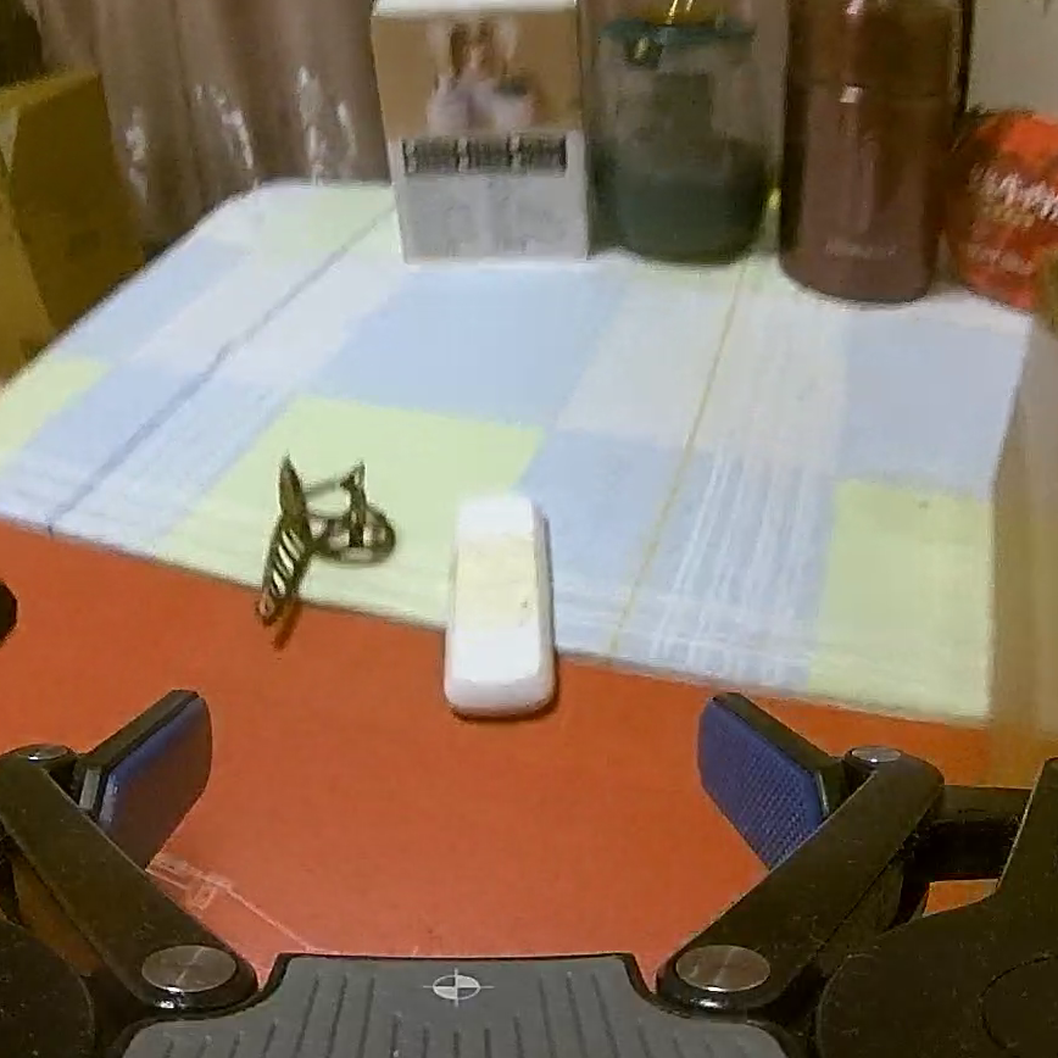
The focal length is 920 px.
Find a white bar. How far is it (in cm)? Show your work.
Pixel: (500, 606)
Edges: (449, 607), (552, 607)
Apparent span = 552 - 449 = 103 px
True span: about 4.0 cm
Depth = focal length * true span / apparent span = 920 * 4.0 / 103 = 35.7 cm
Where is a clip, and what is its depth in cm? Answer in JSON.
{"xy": [324, 540], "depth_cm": 41.0}
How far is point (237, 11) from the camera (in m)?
1.491
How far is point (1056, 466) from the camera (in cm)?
24.8
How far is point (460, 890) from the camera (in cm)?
27.3
